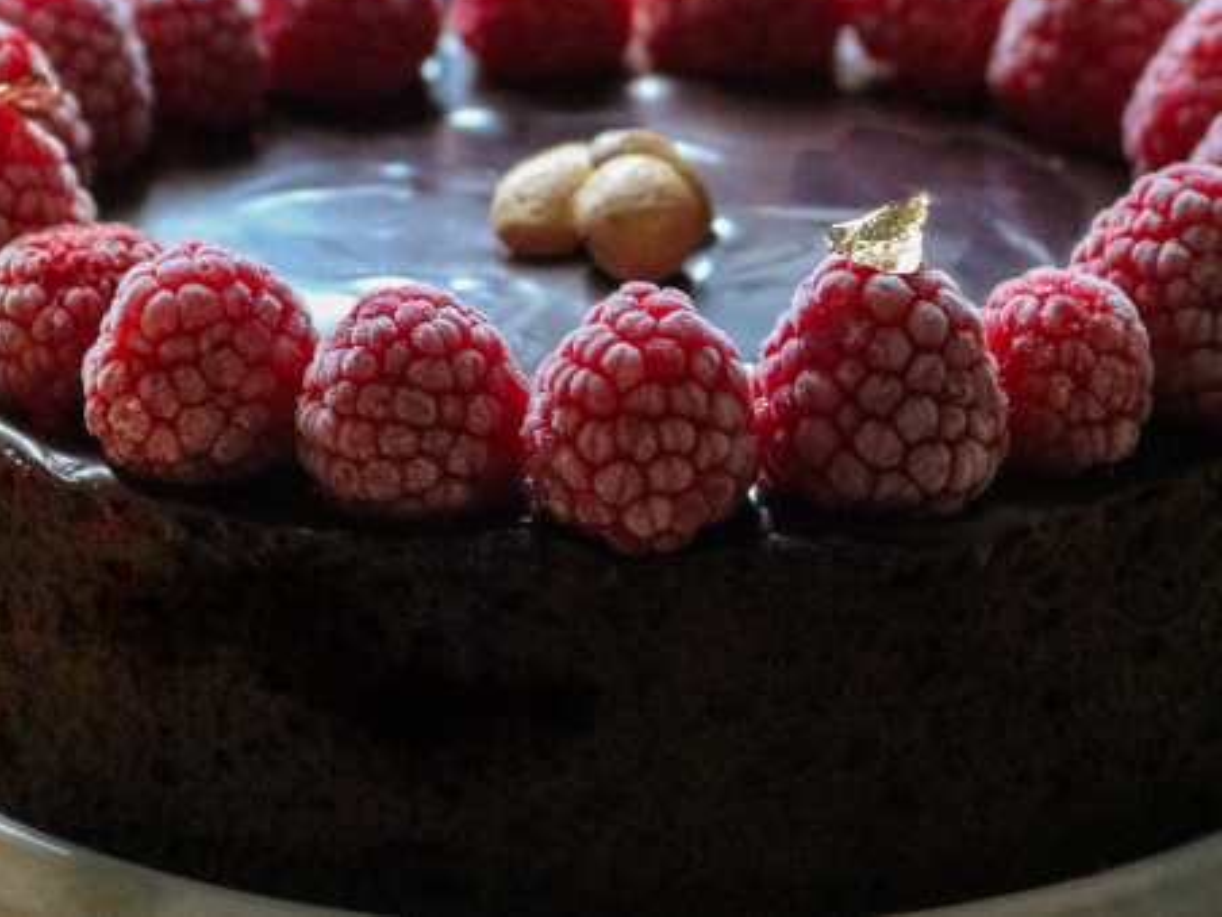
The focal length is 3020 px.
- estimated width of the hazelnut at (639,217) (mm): 14
